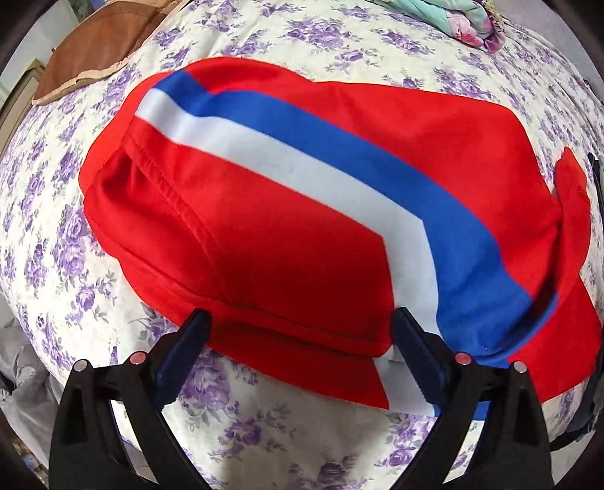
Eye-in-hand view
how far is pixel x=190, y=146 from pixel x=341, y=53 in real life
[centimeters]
15.9 centimeters
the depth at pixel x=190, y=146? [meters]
0.093 meters
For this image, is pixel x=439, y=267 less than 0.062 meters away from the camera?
no
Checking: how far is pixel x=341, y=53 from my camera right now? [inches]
5.8 inches
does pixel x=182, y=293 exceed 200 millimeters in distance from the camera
no
